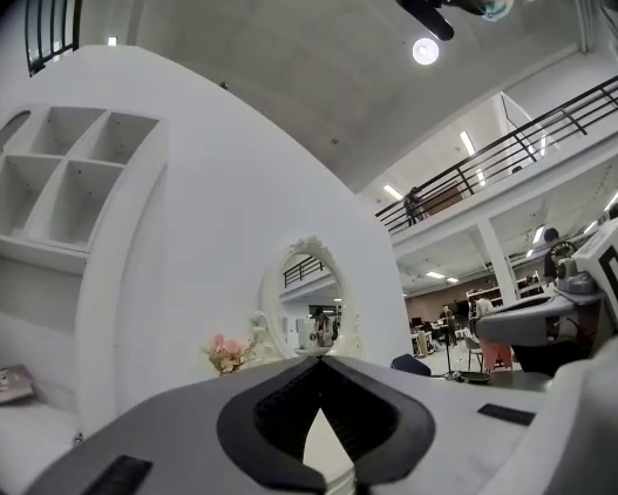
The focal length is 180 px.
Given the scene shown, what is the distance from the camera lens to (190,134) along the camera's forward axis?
0.903m

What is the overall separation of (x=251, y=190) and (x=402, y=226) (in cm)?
365.1

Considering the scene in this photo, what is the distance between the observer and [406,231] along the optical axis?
3.412 m

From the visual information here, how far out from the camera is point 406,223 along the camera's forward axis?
11.817 ft

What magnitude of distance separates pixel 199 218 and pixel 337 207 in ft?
3.336

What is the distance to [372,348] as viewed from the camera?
98.0 centimetres

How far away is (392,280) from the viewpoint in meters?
1.476

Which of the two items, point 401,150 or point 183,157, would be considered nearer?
point 183,157

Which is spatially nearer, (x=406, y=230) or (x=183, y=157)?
(x=183, y=157)

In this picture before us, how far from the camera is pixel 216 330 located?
61.4 cm

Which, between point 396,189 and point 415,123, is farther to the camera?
point 396,189

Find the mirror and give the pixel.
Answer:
(309, 311)

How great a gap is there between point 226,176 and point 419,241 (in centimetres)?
358.8

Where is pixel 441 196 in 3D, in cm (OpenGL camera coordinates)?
(269.2, 110.8, -305.9)

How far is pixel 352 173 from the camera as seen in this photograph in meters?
5.083

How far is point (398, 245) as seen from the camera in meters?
3.658

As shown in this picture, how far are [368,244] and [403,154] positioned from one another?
13.084ft

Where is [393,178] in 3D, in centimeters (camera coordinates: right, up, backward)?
(254.0, 214.1, -494.1)
